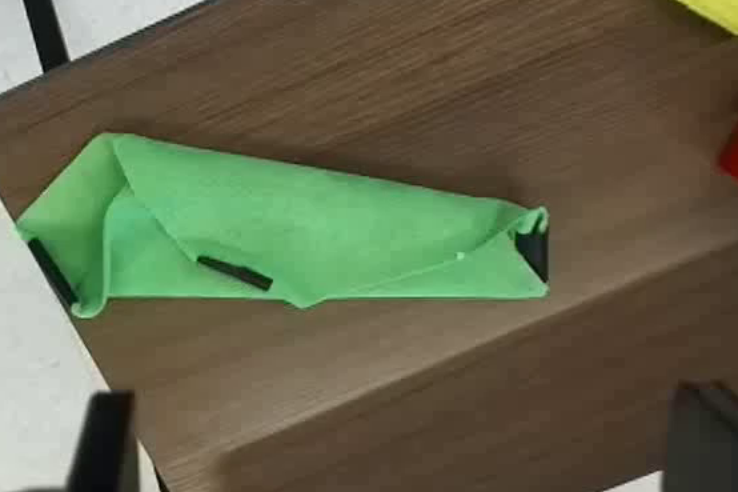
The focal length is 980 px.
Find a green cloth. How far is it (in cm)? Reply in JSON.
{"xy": [155, 206], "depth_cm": 55.6}
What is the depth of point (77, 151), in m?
0.576
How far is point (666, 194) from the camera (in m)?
0.609
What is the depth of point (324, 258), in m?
0.583
